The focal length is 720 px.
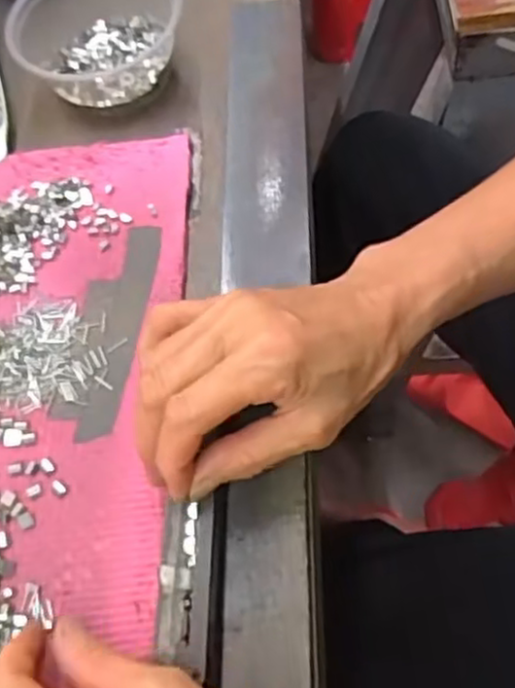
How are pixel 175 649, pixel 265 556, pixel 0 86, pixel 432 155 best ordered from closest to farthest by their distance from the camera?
pixel 175 649 < pixel 265 556 < pixel 0 86 < pixel 432 155

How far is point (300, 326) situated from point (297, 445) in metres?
0.050

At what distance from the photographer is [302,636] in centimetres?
31.4

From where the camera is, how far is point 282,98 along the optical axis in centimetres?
43.8

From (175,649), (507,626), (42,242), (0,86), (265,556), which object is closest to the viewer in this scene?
(175,649)

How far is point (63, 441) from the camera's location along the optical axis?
0.359m

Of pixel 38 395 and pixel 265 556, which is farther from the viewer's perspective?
pixel 38 395

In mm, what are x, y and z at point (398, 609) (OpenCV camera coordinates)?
(107, 199, 554)

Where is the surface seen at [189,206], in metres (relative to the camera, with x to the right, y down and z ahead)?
(-0.040, -0.081, 0.419)

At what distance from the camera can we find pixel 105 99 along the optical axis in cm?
44.4

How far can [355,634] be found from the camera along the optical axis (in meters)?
0.551

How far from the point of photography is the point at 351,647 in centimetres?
54.8

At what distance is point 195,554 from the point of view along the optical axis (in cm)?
31.1

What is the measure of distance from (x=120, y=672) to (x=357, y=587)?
316mm

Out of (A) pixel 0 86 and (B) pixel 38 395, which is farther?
(A) pixel 0 86

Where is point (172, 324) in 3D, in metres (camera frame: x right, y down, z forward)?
(-0.038, -0.009, 0.321)

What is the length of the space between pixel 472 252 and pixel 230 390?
135 mm

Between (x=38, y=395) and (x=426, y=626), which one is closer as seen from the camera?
(x=38, y=395)

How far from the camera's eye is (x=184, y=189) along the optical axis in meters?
0.417

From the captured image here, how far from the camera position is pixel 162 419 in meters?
0.289

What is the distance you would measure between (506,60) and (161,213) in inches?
12.63

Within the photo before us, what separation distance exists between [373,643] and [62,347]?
0.335m

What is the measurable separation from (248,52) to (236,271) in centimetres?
16.7
